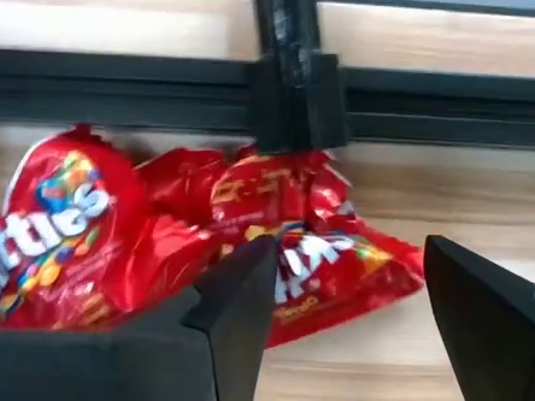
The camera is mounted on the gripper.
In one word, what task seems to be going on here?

Grasping

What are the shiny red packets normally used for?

They are normally used to hold candy.

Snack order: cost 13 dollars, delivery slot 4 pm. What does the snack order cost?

13 dollars

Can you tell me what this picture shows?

Shiny red packages lie on a pale wood-look surface near black bars, with dark gripper parts at the bottom of the view.

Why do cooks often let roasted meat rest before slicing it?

Resting helps the meat keep more of its juices when it is cut.

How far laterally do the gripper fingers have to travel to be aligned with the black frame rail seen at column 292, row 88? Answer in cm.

left by 1.7

